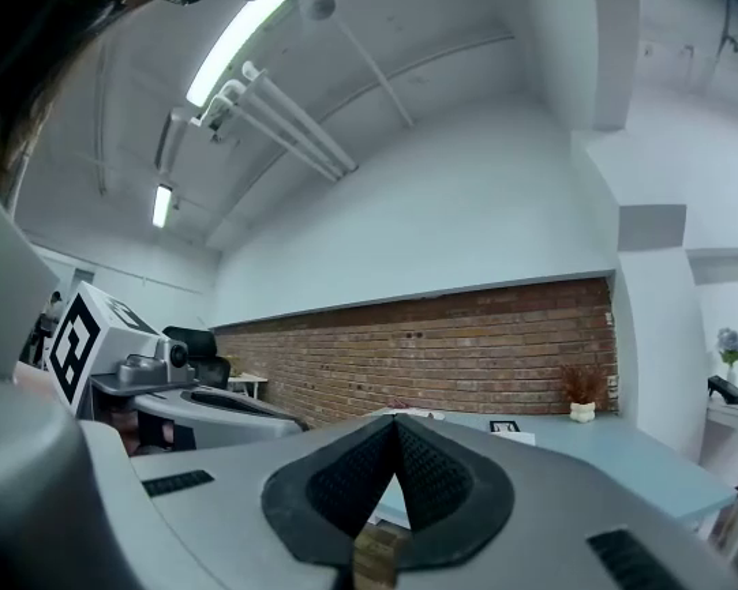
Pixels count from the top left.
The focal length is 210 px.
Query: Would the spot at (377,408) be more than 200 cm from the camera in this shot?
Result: No.
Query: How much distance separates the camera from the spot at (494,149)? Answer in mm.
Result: 1078 mm.
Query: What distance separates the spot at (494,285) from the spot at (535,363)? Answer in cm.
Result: 44.9 cm.
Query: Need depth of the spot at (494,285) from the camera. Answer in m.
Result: 0.928 m.
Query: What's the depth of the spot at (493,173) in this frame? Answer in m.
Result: 1.047 m.
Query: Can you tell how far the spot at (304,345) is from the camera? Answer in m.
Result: 1.839 m.
